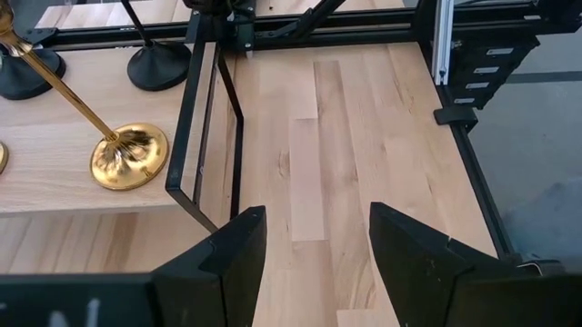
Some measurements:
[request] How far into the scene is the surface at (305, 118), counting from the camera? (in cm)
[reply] It's roughly 45.6 centimetres from the lens.
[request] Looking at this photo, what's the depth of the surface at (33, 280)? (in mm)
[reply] Roughly 35 millimetres.
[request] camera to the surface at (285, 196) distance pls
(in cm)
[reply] 39.2 centimetres from the camera.
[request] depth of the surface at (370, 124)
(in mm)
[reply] Looks like 445 millimetres.
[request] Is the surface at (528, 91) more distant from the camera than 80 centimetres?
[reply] yes
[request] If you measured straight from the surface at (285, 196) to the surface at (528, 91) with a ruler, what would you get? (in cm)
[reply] That's roughly 168.2 centimetres.
